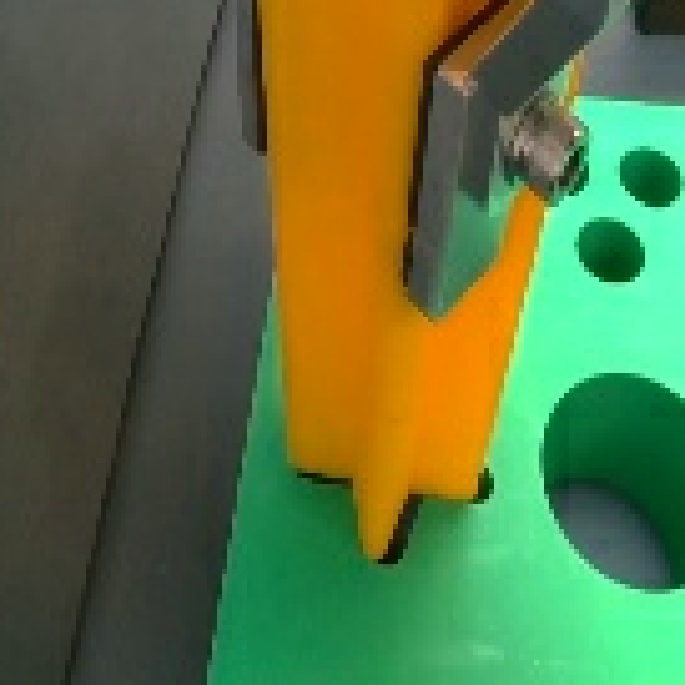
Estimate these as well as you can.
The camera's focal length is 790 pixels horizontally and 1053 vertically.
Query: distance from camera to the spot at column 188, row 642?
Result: I'd say 25.6 cm.
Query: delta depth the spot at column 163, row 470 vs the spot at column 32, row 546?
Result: 3.7 cm farther.
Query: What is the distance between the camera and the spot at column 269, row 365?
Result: Maybe 24.4 cm.
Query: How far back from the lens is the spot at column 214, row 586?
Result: The spot at column 214, row 586 sits about 26.4 cm away.
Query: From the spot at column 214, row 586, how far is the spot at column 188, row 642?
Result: Looks like 1.6 cm.
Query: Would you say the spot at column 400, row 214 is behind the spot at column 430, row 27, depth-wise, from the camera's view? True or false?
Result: true
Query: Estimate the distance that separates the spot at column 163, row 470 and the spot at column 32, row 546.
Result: The distance is about 5.2 cm.
